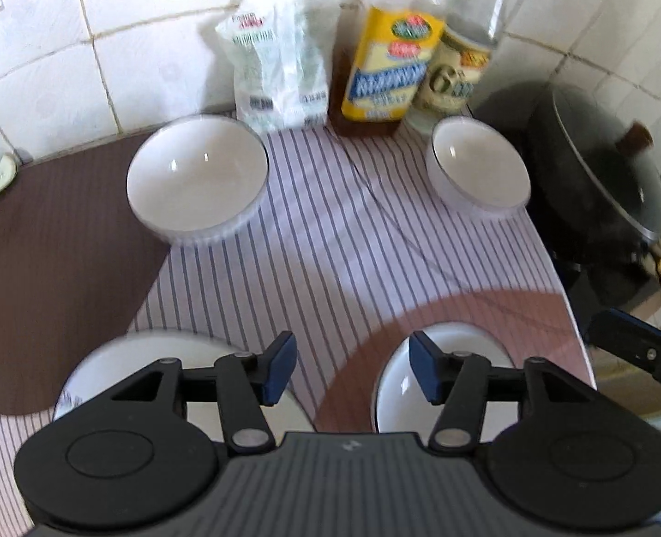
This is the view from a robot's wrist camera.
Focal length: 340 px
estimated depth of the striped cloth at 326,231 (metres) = 0.312
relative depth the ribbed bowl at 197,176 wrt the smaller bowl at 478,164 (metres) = -0.055
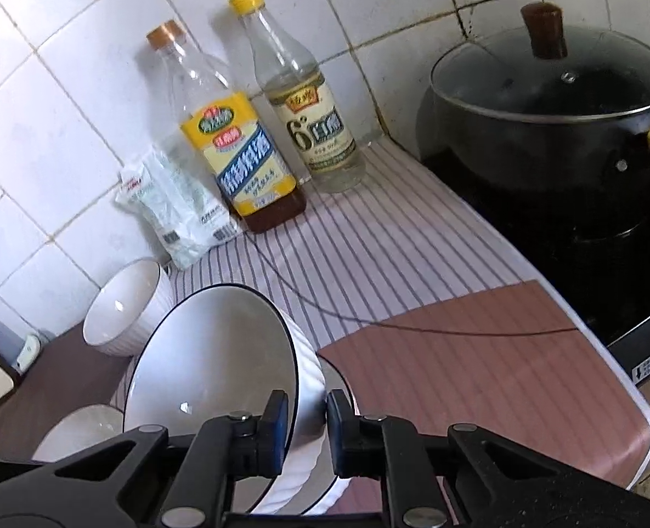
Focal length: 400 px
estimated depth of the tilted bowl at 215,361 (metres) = 0.183
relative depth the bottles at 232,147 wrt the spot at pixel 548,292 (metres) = 0.130
